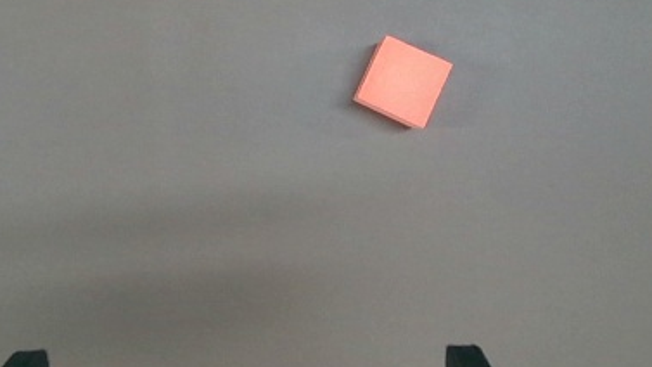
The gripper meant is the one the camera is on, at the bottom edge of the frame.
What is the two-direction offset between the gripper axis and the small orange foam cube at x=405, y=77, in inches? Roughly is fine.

Move the gripper 4 in right and 2 in up.

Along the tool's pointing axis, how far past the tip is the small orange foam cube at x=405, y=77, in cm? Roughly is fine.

About 41 cm, forward only.

